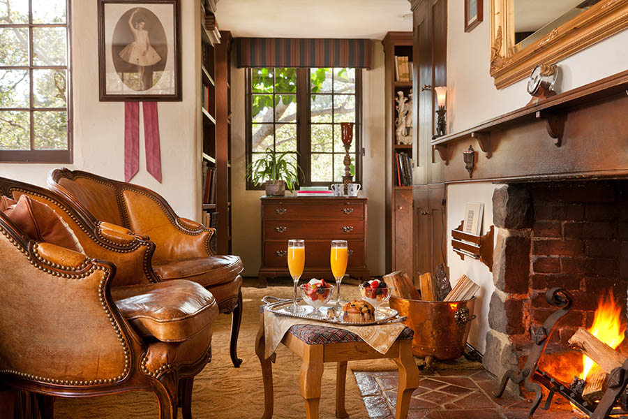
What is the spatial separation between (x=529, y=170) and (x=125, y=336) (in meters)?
1.61

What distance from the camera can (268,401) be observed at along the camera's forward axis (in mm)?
2100

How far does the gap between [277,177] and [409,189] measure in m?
1.37

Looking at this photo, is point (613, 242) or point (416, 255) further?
point (416, 255)

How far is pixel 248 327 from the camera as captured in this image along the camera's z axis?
370cm

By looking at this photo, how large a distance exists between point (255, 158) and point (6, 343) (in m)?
4.39

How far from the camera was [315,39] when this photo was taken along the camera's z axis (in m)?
5.72

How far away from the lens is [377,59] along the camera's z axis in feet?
19.2

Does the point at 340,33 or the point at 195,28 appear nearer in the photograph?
the point at 195,28

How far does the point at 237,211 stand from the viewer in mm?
5918

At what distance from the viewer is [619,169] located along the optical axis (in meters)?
1.55

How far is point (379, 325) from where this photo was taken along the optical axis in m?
1.75

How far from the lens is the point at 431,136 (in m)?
3.79

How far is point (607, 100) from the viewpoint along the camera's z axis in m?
1.60

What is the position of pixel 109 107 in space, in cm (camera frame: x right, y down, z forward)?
(-148, -74, 387)

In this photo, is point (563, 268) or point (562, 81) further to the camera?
point (563, 268)

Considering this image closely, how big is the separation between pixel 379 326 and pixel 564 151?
2.90ft

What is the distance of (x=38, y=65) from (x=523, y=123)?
346 centimetres

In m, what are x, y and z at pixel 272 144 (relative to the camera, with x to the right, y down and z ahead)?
(-0.47, -0.73, 5.96)

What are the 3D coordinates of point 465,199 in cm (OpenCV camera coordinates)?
(89, -6, 315)

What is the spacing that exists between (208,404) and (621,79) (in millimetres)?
1967

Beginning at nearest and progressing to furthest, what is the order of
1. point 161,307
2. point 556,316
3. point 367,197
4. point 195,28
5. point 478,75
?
point 161,307 → point 556,316 → point 478,75 → point 195,28 → point 367,197

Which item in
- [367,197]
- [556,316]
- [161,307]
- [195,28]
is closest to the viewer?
[161,307]
